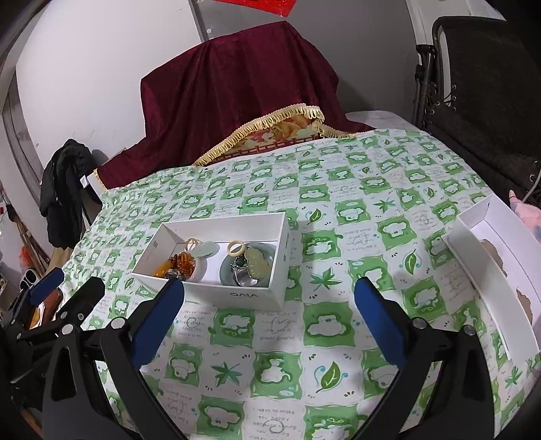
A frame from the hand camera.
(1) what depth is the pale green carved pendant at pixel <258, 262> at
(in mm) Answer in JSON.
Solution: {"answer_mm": 223}
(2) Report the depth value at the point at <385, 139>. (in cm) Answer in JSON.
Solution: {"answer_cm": 38.4}
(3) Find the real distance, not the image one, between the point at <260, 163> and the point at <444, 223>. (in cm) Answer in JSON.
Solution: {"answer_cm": 35.5}
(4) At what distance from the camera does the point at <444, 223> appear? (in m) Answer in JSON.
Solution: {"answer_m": 0.192}
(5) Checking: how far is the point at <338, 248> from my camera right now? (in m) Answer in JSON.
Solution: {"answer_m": 0.221}
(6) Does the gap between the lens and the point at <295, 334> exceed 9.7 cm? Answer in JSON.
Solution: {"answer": true}
